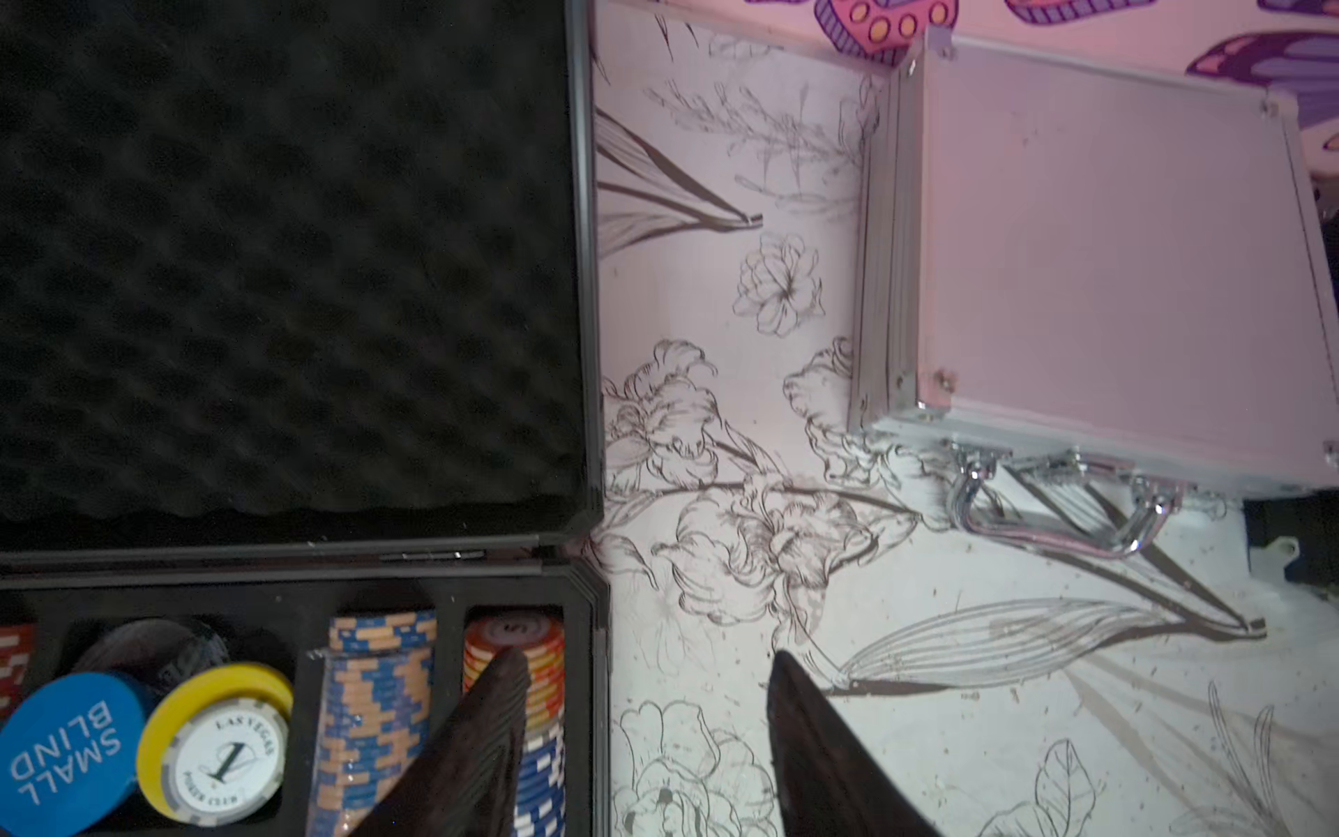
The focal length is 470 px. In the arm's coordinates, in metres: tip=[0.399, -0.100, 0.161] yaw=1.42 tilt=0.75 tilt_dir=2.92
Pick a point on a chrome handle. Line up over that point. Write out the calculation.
Chrome handle: at (1160, 495)
Where the gripper would land: (630, 600)
Gap right in the picture ≈ 0.272 m
Gap up in the picture ≈ 0.047 m
Picture right, in the arm's axes = (cos(yaw), sin(yaw)) = (cos(1.42), sin(1.42)) = (0.150, 0.989)
Picture up, in the arm's axes = (-sin(yaw), cos(yaw)) = (-0.989, 0.150)
Move = gap right × picture right + gap up × picture up = 0.272 × (0.150, 0.989) + 0.047 × (-0.989, 0.150) = (-0.006, 0.276) m
Goal = tip + move = (0.399, -0.100) + (-0.006, 0.276) = (0.393, 0.176) m
Distance to move = √((-0.006)² + 0.276²) = 0.276 m
Lined up already (within 0.02 m)? 0.276 ≥ 0.02, so no
